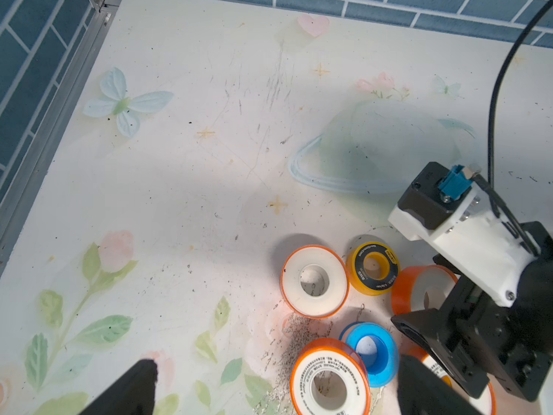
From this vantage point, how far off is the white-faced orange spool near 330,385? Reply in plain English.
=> Roughly 9.6 inches from the viewpoint.
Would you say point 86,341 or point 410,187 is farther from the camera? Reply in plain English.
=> My answer is point 86,341.
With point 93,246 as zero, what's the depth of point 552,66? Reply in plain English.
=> 6.0 inches farther.
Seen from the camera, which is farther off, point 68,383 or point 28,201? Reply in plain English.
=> Farther: point 28,201
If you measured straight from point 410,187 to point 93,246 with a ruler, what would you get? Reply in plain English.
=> They're about 12.9 inches apart.
